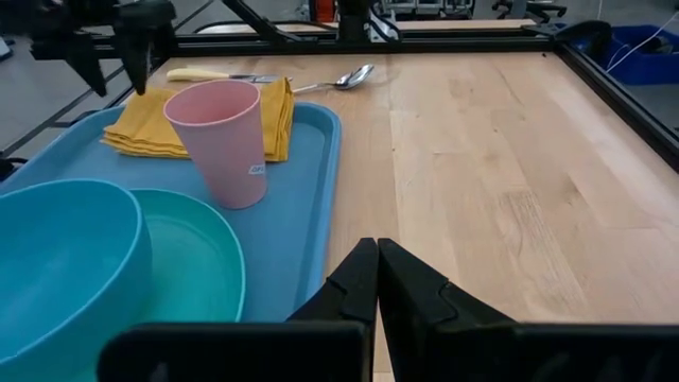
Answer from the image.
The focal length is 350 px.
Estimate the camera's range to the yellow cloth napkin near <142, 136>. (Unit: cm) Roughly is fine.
around 44 cm
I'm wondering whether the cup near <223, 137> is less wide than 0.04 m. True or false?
false
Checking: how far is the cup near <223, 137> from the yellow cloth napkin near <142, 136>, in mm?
around 224 mm
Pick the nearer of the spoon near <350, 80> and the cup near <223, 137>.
the cup
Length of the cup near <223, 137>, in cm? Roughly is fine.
around 12 cm
